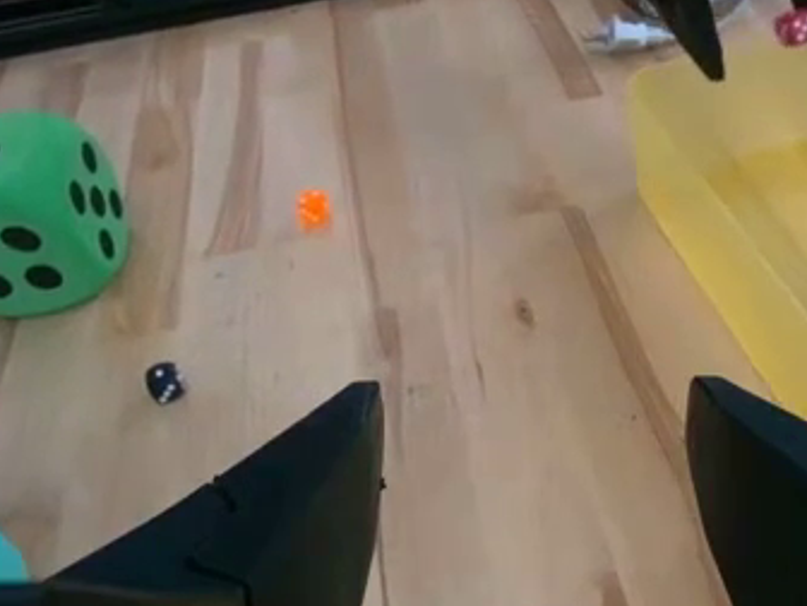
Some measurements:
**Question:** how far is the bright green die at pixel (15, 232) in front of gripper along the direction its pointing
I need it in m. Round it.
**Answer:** 0.26

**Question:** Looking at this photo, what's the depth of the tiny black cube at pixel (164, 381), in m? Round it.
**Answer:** 0.36

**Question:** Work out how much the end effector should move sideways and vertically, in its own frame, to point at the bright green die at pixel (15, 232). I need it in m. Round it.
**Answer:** left 0.23, down 0.05

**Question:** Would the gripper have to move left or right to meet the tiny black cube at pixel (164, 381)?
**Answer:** left

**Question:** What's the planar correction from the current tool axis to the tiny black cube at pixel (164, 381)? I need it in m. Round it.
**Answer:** left 0.16, down 0.11

